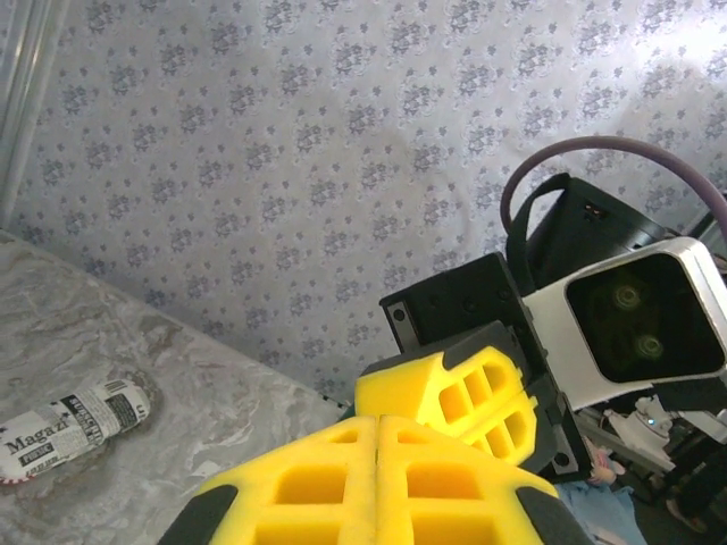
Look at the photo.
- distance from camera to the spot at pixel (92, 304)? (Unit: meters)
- 0.660 meters
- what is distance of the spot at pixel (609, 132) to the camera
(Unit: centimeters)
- 67.2 centimeters
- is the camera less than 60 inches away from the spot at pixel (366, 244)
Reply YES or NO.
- YES
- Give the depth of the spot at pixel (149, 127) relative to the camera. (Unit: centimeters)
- 70.0 centimeters
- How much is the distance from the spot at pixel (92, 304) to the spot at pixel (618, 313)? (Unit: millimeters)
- 711 millimeters
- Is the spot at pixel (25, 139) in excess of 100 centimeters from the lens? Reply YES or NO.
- NO
